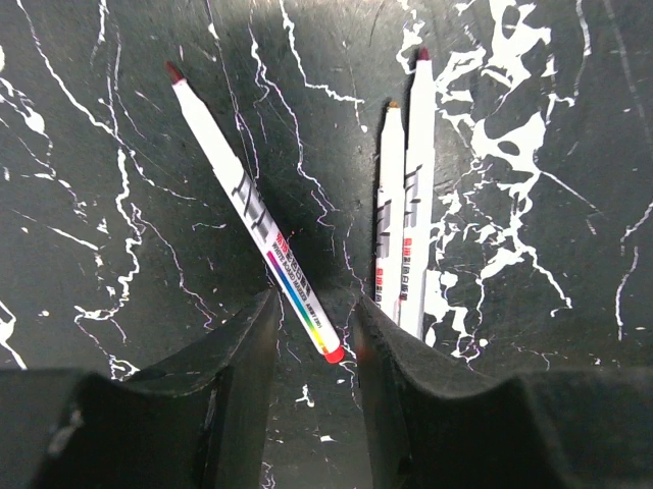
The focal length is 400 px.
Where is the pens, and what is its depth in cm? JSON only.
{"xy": [250, 209], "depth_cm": 14.3}
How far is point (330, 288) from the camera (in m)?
0.173
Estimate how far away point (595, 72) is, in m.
0.139
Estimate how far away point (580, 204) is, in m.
0.162
